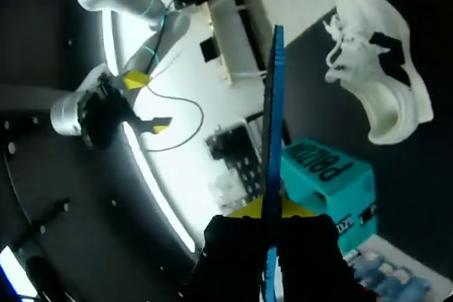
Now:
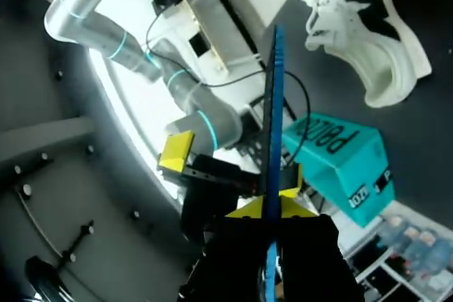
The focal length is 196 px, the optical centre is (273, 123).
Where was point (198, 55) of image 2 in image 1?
[206, 60]
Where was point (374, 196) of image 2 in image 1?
[358, 227]
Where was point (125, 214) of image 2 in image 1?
[101, 200]
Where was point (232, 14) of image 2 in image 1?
[247, 27]
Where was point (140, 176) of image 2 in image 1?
[125, 165]
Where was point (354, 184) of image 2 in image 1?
[340, 213]
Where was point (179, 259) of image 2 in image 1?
[146, 256]
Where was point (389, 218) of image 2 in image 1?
[365, 252]
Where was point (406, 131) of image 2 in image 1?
[399, 170]
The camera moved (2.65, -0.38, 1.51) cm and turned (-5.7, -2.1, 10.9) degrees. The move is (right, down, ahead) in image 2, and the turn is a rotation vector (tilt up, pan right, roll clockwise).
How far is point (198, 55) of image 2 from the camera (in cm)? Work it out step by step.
In image 1: (206, 60)
Lens distortion: too large to triangulate
Depth by eye ≈ 265.2 cm
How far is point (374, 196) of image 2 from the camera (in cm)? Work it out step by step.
In image 1: (358, 227)
Lens distortion: too large to triangulate
Depth by eye ≈ 48.4 cm
